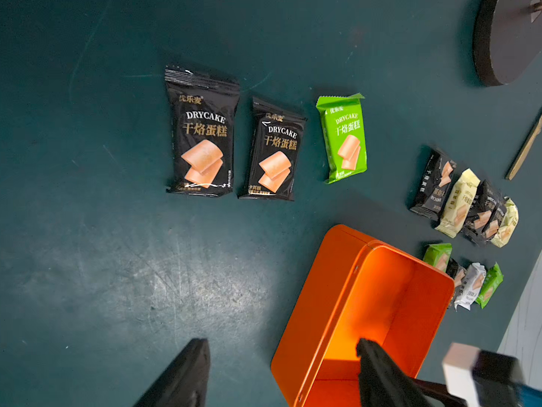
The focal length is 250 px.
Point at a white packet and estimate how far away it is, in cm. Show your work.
Pixel: (472, 283)
Opposite edges: (462, 306), (480, 263)
Apparent size = √((480 - 462)² + (306 - 263)²) = 47 px
Actual size ≈ 7.6 cm
Depth = focal length × actual size / apparent size = 250 × 7.6 / 47 = 40.4 cm
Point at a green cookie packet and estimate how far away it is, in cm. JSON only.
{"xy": [438, 253], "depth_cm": 35.8}
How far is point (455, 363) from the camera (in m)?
0.213
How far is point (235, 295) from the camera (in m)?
0.237
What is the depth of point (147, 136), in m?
0.175
